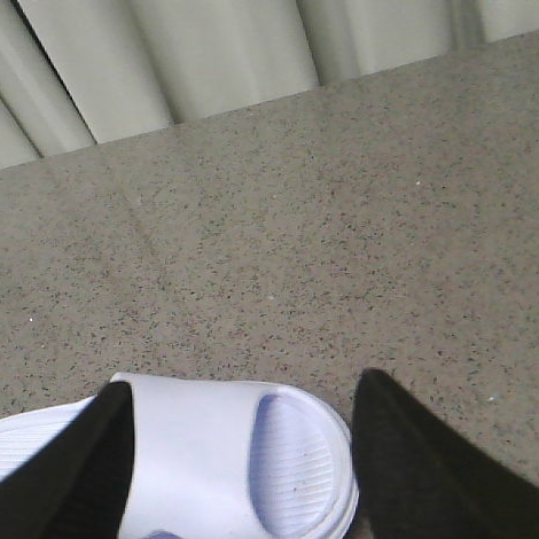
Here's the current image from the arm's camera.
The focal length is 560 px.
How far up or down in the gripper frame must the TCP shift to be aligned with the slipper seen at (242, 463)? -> Down: 0.108 m
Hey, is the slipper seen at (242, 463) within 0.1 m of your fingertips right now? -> No
